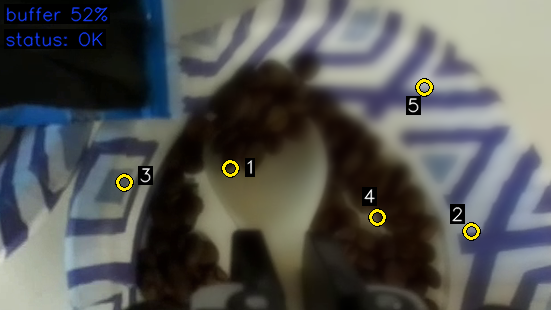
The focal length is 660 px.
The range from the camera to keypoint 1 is 8 inches.
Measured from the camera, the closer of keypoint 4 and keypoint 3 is keypoint 3.
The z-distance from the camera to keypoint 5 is 8 inches.
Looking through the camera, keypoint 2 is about 9 inches away.
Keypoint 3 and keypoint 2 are 5 inches apart.
